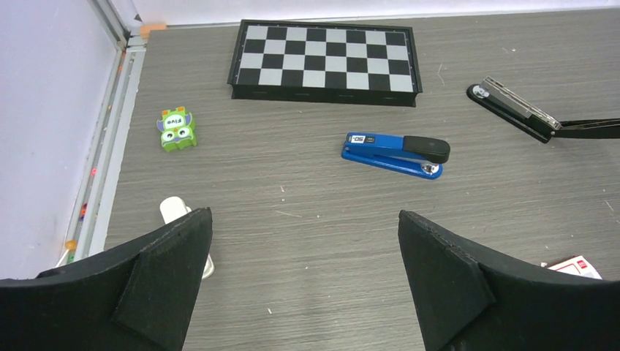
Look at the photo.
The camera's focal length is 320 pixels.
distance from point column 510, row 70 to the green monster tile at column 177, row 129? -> 59.7 centimetres
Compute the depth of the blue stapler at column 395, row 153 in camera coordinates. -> 44.9 centimetres
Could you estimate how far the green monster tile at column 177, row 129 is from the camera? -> 48.7 centimetres
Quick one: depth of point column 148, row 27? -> 63.2 centimetres
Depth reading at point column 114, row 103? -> 55.6 centimetres
